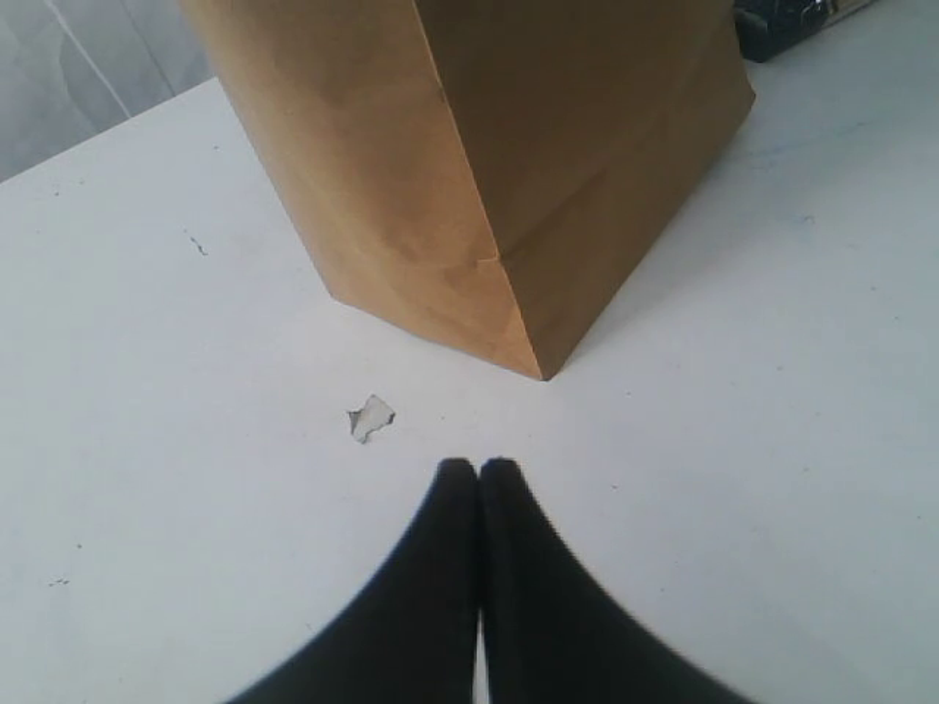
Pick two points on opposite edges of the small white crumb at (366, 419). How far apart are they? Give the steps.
Actual size ≈ 2.0 cm
Edge pixels: (350, 432), (386, 404)
Size in the image = √((386 - 350)² + (432 - 404)²) = 46 px
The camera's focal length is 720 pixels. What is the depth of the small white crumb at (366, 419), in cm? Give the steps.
Depth = focal length × actual size / size in the image = 720 × 2.0 / 46 = 31.3 cm
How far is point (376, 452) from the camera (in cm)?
30.7
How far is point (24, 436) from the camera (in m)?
0.37
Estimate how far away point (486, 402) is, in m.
0.31
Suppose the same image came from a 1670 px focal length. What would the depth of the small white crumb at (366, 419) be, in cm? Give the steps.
Depth = focal length × actual size / size in the image = 1670 × 2.0 / 46 = 72.6 cm
